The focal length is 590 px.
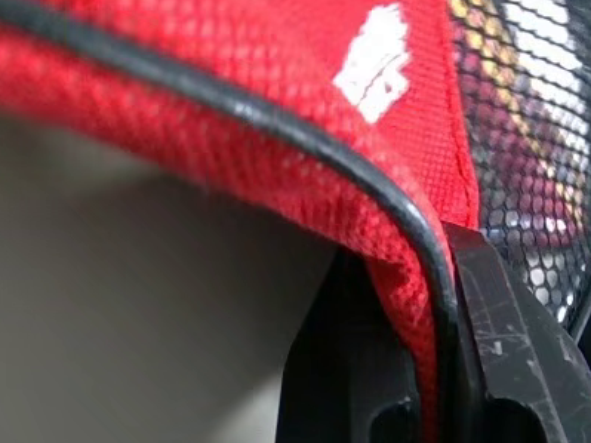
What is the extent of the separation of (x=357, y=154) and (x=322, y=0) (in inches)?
1.30

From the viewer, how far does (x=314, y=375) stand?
6.4 cm

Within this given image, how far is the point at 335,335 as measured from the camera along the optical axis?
66mm

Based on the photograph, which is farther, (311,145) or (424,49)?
(424,49)

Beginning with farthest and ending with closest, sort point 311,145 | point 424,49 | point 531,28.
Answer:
point 531,28 → point 424,49 → point 311,145

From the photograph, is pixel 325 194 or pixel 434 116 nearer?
pixel 325 194

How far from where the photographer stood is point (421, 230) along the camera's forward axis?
6.3 cm

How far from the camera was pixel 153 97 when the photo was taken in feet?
0.192

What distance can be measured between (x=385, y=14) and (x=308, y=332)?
0.052m

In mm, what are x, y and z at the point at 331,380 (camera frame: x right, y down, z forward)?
(4, 17, 63)

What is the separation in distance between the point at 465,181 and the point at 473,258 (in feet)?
0.120

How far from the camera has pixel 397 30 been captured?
0.092 meters

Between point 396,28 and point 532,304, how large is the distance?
0.161 feet

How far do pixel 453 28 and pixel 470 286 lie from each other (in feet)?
0.212

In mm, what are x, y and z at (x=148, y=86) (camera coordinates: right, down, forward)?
(-14, -13, 58)

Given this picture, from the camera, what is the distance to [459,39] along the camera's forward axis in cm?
11.4

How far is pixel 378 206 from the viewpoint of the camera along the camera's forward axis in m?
0.061

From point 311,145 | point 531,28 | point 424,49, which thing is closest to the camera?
point 311,145

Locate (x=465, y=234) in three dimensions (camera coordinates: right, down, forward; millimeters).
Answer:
(24, 2, 80)

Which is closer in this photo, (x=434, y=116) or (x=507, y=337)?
(x=507, y=337)

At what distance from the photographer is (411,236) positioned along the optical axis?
0.207 ft

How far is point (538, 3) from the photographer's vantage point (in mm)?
133

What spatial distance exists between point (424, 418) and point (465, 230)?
2.7 centimetres
